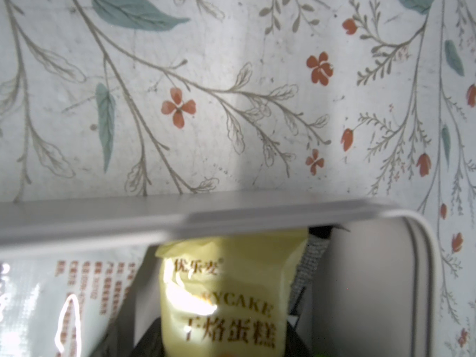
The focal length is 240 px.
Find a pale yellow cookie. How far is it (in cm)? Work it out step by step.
Pixel: (224, 299)
Edges: (161, 326), (286, 319)
Size in pixels = sqrt((286 - 161)^2 + (326 - 319)^2) = 125 px
Actual size ≈ 3.7 cm
Depth = focal length * actual size / size in pixels = 240 * 3.7 / 125 = 7.1 cm
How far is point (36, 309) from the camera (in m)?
0.067
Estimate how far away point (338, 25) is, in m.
0.132
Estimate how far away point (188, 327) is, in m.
0.068
